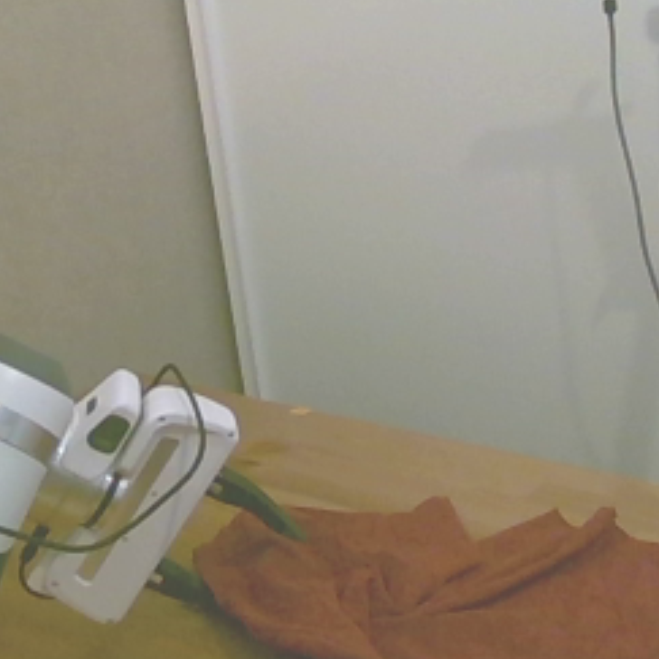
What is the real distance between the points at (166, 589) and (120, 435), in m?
0.155
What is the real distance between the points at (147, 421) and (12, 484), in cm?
13.5
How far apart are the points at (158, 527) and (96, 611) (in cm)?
8.8
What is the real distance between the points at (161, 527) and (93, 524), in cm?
5.3
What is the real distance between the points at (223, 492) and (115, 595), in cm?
12.0
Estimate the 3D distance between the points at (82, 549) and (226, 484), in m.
0.122
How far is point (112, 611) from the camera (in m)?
0.843
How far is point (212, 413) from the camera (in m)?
0.812
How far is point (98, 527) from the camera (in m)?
0.822
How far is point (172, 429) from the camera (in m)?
0.803
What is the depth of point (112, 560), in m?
0.829
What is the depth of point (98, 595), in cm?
83.7
